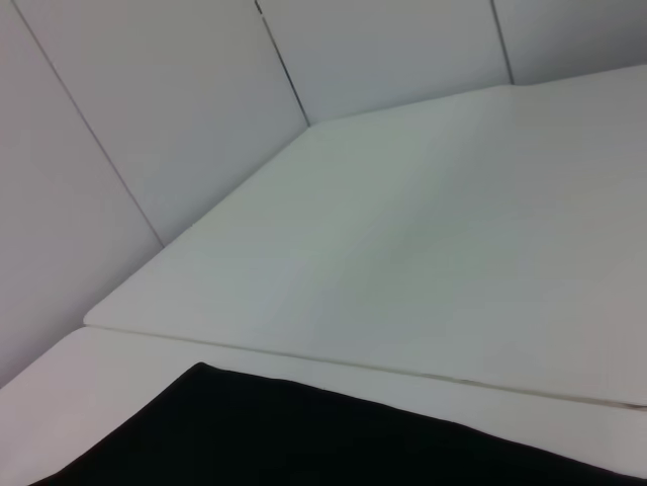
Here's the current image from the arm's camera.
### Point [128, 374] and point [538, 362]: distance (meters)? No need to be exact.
0.43 m

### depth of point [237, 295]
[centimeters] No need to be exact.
71 cm

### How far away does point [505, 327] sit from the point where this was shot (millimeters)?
473 mm

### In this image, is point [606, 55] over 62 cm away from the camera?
Yes

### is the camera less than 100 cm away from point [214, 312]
Yes

